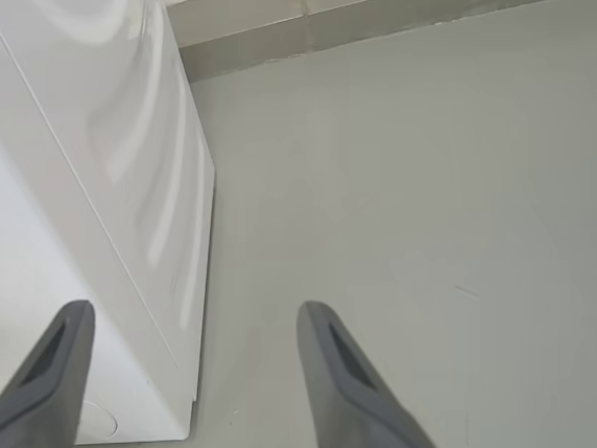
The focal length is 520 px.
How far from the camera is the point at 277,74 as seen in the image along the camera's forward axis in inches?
36.39

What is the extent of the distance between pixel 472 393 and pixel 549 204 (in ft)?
0.810

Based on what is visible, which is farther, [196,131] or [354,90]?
[354,90]

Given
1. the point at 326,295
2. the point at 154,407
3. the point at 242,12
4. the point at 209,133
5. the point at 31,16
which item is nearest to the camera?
the point at 31,16

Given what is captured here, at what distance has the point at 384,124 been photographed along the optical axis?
765 mm

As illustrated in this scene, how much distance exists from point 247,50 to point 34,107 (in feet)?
2.253

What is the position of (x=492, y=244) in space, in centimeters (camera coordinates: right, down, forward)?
(19.4, 2.3, 58.7)

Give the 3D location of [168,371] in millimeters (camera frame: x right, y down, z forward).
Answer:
(-107, 124, 415)

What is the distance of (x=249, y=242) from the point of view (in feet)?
2.092

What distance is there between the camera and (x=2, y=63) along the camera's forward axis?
0.232m

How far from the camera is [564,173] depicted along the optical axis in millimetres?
644

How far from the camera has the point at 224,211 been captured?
680mm

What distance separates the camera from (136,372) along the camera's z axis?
14.43 inches

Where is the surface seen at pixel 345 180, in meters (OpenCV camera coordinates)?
(0.058, -0.055, 0.693)

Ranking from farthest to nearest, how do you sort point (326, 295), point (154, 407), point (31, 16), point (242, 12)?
point (242, 12)
point (326, 295)
point (154, 407)
point (31, 16)

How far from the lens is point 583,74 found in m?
0.768

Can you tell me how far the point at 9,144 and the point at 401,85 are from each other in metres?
0.686

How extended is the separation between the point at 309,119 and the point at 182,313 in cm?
42.6

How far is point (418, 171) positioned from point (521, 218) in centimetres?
13.0

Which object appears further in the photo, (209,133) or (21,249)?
(209,133)

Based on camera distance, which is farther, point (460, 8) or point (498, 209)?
point (460, 8)

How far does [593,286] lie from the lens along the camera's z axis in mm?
535

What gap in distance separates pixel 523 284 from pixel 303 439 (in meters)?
0.259
